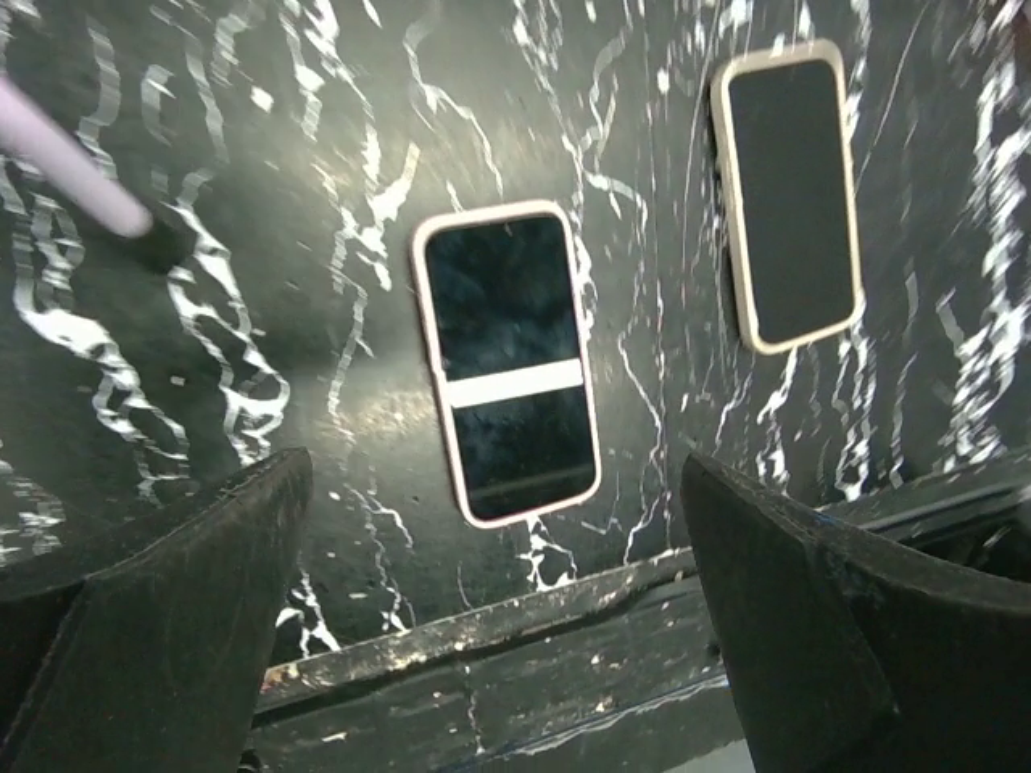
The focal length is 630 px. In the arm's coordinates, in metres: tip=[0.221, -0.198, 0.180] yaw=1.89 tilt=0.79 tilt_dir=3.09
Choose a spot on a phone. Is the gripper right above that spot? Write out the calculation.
Phone: at (495, 289)
Spot straight below the gripper: (380, 383)
Offset right in the picture ≈ 0.051 m
Offset up in the picture ≈ 0.044 m
Picture right, in the arm's axes = (cos(yaw), sin(yaw)) = (cos(1.89), sin(1.89)) = (-0.314, 0.949)
Picture up, in the arm's axes = (-sin(yaw), cos(yaw)) = (-0.949, -0.314)
Move = offset right × picture right + offset up × picture up = 0.051 × (-0.314, 0.949) + 0.044 × (-0.949, -0.314) = (-0.058, 0.035) m
New position = tip + move = (0.221, -0.198) + (-0.058, 0.035) = (0.163, -0.163) m
Length of the move = √((-0.058)² + 0.035²) = 0.068 m
Lined up (within 0.02 m)? 0.068 ≥ 0.02, so no
